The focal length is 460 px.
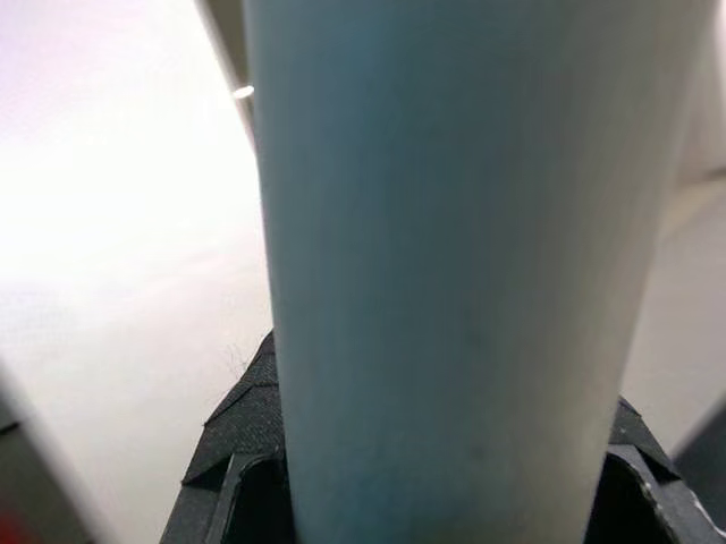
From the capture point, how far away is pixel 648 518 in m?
0.059

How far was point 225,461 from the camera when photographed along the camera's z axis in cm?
6.2

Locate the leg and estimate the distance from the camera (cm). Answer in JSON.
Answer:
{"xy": [454, 261], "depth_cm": 4.7}

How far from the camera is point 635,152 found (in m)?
0.046

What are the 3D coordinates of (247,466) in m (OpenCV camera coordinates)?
(-0.016, 0.026, 0.060)

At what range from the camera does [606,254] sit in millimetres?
49

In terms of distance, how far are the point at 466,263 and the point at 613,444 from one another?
3.7cm

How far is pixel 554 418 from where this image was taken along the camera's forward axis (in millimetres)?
55

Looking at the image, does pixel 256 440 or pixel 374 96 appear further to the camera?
pixel 256 440

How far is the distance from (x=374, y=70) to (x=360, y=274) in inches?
0.80

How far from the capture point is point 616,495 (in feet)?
0.206

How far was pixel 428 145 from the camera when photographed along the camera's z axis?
0.145 feet

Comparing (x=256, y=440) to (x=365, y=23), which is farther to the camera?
(x=256, y=440)

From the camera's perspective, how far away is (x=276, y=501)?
2.39 inches

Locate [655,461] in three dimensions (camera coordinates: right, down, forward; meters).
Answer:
(0.039, 0.026, 0.063)

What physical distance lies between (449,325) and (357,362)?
11mm

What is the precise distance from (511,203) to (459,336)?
0.015 m
